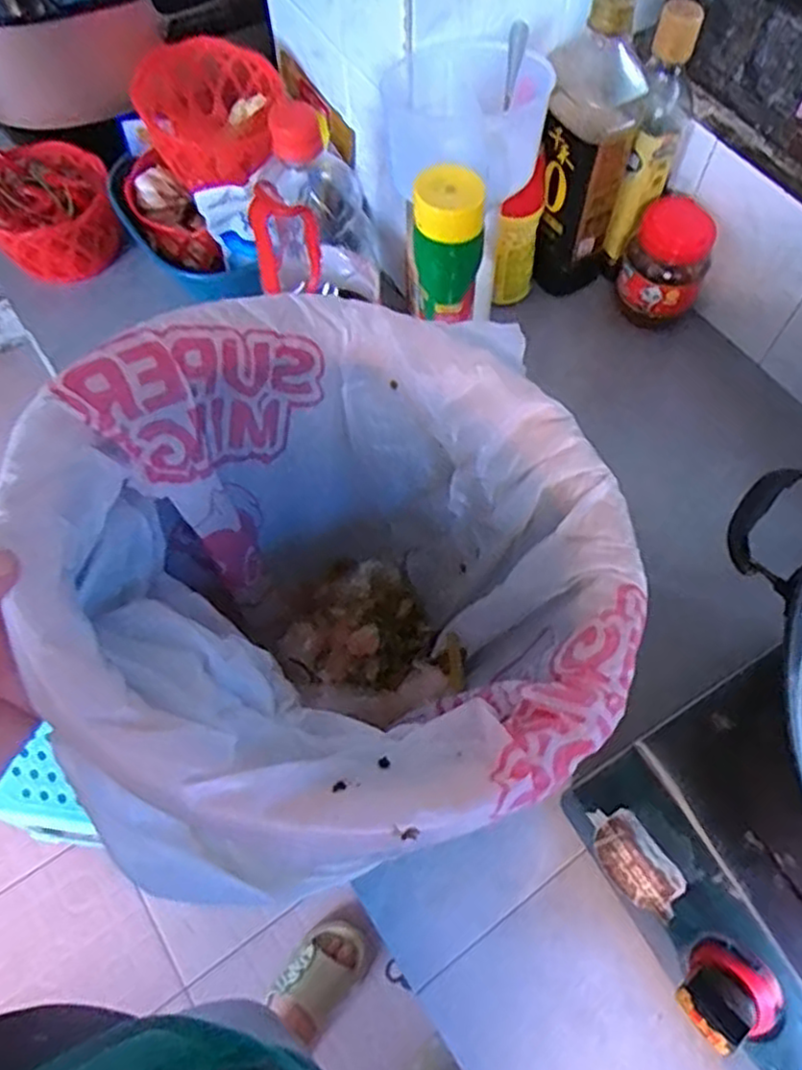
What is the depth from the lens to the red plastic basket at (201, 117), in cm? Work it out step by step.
Edges: (201, 35), (201, 190)
True size across the line of sight ~ 14.7 cm
Size in the image = 190 - 35 = 155 px
Focal length ~ 710 px
Depth = focal length * true size / size in the image = 710 * 14.7 / 155 = 67.3 cm
